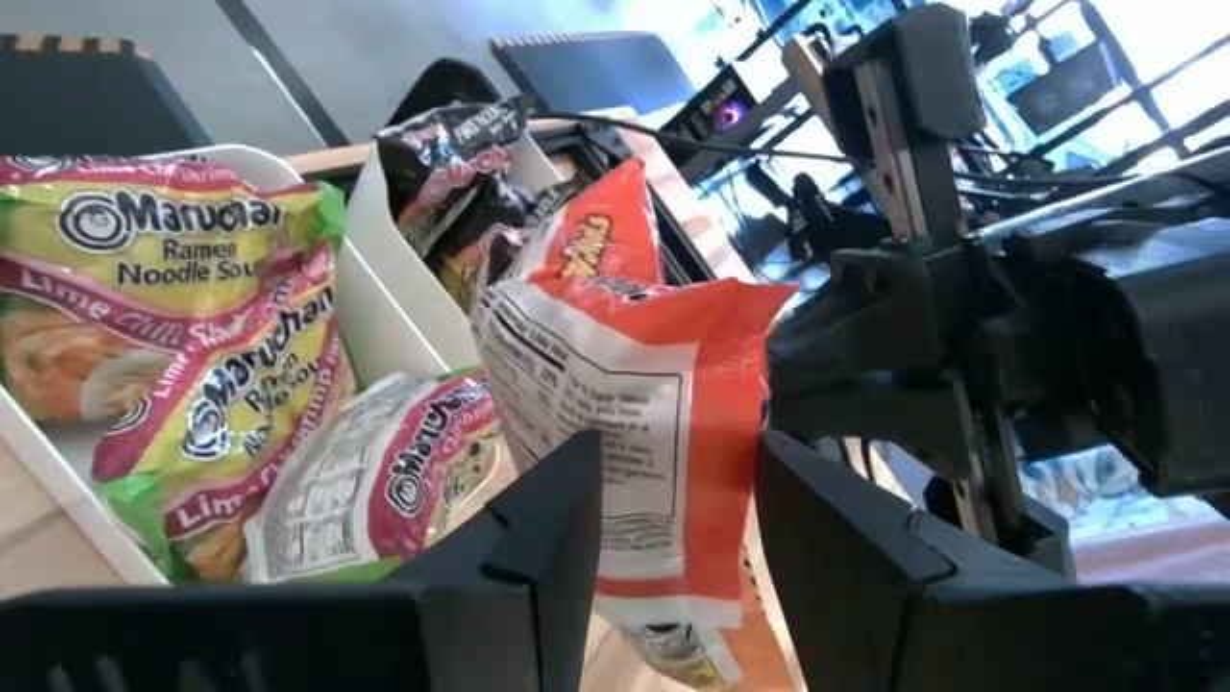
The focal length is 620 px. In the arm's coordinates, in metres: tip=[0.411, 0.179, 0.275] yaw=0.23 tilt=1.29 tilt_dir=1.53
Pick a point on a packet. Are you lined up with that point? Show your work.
Packet: at (635, 402)
Spot straight below the gripper: (678, 461)
Error right in the picture ≈ -0.012 m
Error up in the picture ≈ 0.005 m
Picture right, in the arm's axes = (cos(yaw), sin(yaw)) = (cos(0.23), sin(0.23)) = (0.974, 0.228)
Picture up, in the arm's axes = (-sin(yaw), cos(yaw)) = (-0.228, 0.974)
Move = error right × picture right + error up × picture up = -0.012 × (0.974, 0.228) + 0.005 × (-0.228, 0.974) = (-0.013, 0.002) m
Goal = tip + move = (0.411, 0.179) + (-0.013, 0.002) = (0.398, 0.181) m
Length of the move = √((-0.013)² + 0.002²) = 0.013 m
Lined up (within 0.02 m)? 0.013 < 0.02, so yes
